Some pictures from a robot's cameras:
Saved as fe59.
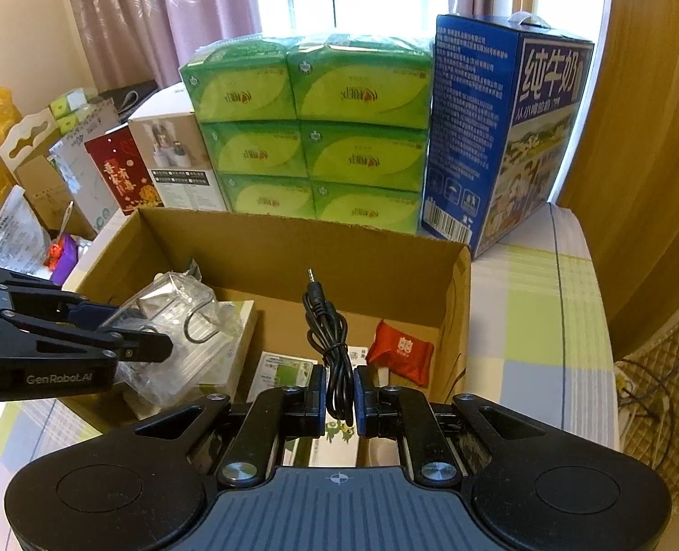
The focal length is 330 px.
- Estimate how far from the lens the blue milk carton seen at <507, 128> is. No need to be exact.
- 26 centimeters
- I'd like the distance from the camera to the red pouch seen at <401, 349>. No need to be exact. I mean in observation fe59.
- 31 centimeters
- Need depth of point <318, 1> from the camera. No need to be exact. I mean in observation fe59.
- 104 centimeters
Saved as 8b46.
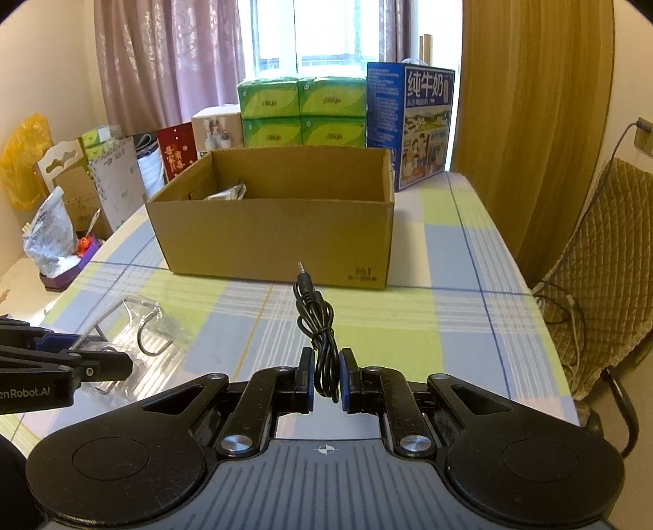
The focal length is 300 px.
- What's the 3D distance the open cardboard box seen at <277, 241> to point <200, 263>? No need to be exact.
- 14 centimeters
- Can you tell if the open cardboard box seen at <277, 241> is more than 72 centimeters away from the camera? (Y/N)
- N
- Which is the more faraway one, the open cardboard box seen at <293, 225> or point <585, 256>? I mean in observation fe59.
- point <585, 256>
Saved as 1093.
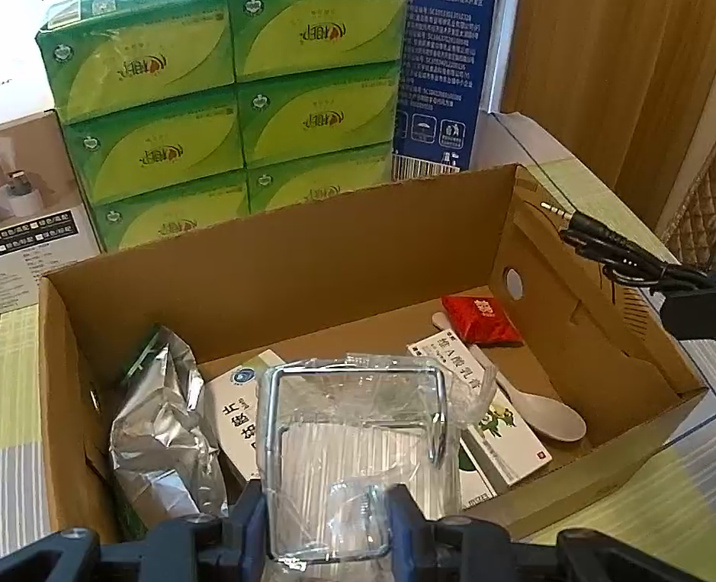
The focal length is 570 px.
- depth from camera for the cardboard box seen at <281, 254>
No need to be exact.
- 35 centimeters
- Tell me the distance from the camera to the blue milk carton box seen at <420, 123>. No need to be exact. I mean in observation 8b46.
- 57 centimeters
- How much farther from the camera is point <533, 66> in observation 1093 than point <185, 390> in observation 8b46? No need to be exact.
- 67 centimeters
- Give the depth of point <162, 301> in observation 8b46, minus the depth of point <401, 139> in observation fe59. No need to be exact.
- 9 centimeters
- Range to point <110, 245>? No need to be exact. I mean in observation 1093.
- 40 centimeters
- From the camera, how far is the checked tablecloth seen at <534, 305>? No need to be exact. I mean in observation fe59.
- 36 centimeters
